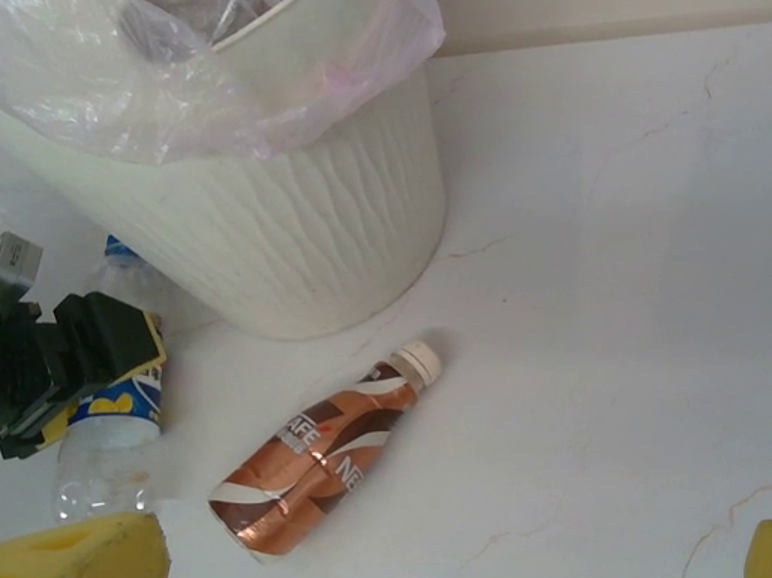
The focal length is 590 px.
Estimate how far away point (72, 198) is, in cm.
29.9
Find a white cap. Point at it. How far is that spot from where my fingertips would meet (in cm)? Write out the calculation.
Where the fingertips would meet: pixel (455, 545), depth ≈ 9.4 cm
White cap: pixel (417, 354), depth ≈ 38.8 cm
Ahead = object depth - fingertip depth = 38.8 - 9.4 = 29.4 cm
Right of the fingertips ≈ -2.1 cm
Down from the fingertips ≈ -2.1 cm
Straight-line distance = √(ahead² + right² + down²) = √(29.4² + (-2.1)² + (-2.1)²) = 29.5 cm
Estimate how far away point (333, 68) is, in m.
0.245
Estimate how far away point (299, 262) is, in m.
0.350
